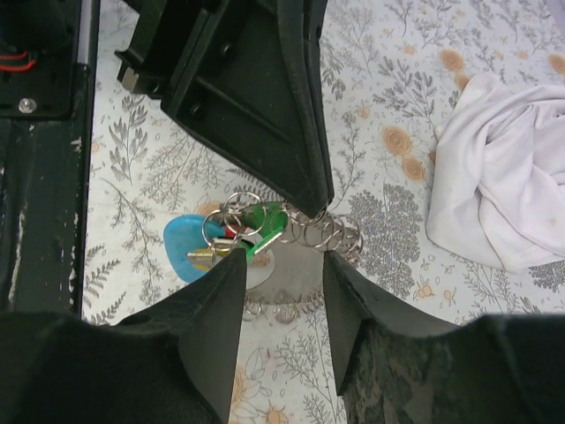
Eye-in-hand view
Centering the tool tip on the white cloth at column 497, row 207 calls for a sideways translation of 24 centimetres right.
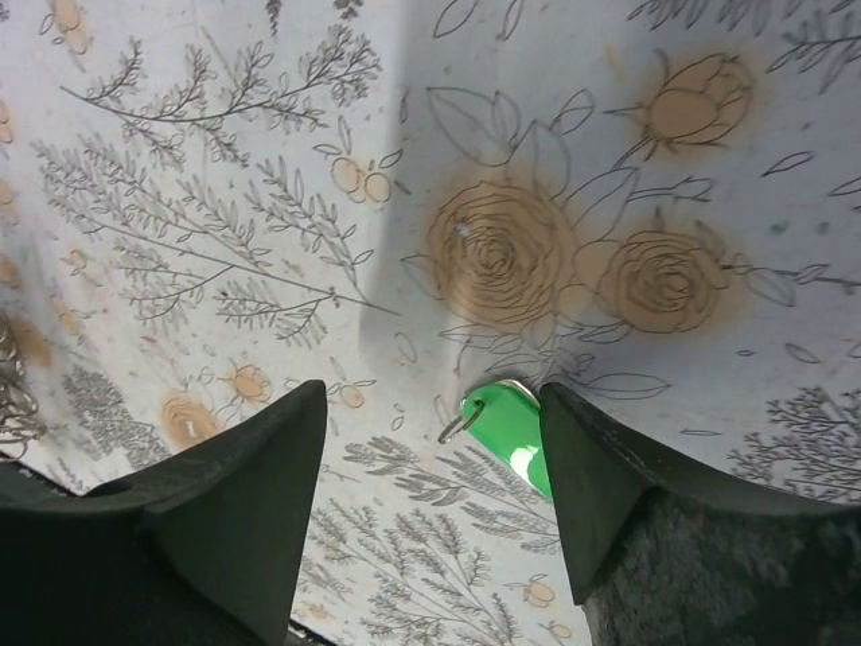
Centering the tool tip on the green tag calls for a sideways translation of 2 centimetres right.
